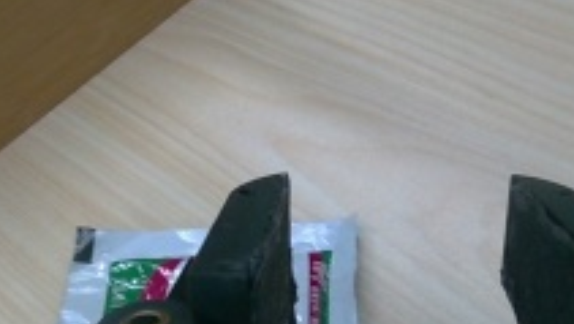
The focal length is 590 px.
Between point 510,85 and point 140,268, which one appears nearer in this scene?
point 140,268

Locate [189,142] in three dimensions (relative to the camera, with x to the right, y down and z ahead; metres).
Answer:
(-0.034, -0.006, 0.214)

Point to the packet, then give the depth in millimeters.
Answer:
(325, 317), 158 millimeters

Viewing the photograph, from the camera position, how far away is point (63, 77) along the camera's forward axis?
234 millimetres

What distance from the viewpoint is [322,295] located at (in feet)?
0.53

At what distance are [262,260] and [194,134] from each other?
0.14m

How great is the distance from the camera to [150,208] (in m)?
0.20

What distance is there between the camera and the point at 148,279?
17.5 cm

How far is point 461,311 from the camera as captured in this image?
0.16 m

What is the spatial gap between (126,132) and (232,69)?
4.6 centimetres

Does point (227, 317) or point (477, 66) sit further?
point (477, 66)

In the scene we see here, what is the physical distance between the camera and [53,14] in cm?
22.0

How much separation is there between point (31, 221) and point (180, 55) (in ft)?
0.28

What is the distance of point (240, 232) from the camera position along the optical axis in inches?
3.25

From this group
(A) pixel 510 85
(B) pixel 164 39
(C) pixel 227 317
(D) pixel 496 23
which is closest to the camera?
(C) pixel 227 317

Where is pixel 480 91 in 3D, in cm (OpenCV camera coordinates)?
(6.9, -2.5, 20.6)

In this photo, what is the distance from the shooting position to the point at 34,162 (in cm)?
22.0

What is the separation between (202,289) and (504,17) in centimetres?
19.7
